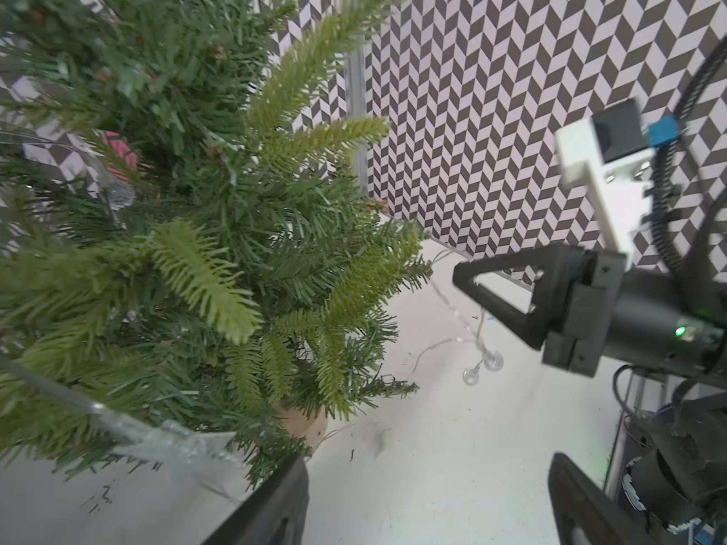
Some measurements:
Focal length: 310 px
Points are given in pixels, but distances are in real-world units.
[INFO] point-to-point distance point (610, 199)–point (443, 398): 12.1 in
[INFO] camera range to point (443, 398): 15.7 in
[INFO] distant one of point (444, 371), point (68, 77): Point (444, 371)
